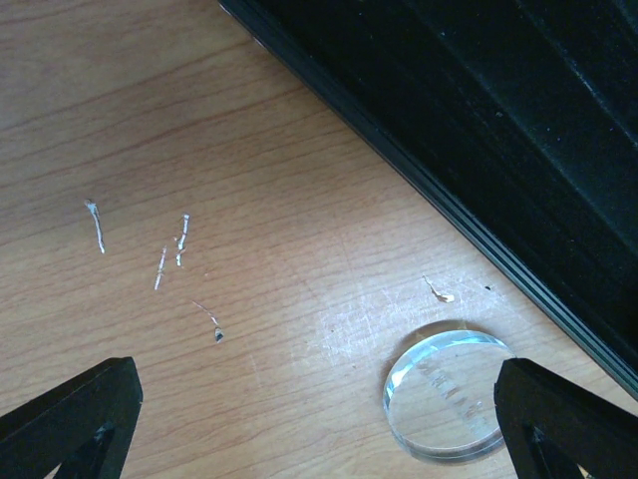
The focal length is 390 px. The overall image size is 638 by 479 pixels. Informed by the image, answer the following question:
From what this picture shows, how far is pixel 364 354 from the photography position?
6.21 inches

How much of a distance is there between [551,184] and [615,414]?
0.307ft

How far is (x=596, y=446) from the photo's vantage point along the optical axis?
0.204 feet

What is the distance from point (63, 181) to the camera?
132mm

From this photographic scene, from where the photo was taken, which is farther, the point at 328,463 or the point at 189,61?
the point at 328,463

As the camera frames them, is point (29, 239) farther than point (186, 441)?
No

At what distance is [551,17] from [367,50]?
2.33 inches

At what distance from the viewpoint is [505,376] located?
9.1cm

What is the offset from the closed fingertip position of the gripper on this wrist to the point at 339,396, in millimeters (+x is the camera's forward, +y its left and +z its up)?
(68, -9, -31)

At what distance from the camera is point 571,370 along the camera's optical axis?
0.17m

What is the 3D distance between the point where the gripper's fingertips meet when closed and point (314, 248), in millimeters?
58

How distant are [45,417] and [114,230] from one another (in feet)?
0.28

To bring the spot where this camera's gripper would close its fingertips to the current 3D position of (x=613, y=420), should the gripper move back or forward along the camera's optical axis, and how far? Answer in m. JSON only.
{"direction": "back", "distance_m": 0.033}

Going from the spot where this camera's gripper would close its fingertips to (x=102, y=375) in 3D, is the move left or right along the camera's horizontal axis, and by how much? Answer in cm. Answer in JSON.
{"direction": "left", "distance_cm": 4.5}

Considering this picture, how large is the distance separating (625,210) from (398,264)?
84mm

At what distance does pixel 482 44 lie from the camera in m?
0.12

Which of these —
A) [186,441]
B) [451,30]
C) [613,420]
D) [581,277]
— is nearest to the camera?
[613,420]

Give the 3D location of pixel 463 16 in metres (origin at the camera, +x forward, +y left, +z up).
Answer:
(0.120, -0.046, 0.070)

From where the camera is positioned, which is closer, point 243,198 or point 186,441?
point 243,198

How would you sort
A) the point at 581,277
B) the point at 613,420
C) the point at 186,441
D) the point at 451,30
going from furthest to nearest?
the point at 186,441, the point at 581,277, the point at 451,30, the point at 613,420

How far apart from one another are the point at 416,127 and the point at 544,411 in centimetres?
8.9

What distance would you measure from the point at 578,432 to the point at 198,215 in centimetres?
12.0

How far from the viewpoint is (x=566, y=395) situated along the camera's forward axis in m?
0.07

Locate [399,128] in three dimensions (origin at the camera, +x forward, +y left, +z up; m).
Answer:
(0.127, -0.028, 0.037)

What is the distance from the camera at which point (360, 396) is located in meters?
0.16

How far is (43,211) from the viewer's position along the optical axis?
0.13 meters

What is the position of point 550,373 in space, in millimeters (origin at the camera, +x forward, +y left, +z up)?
(81, -49, -28)
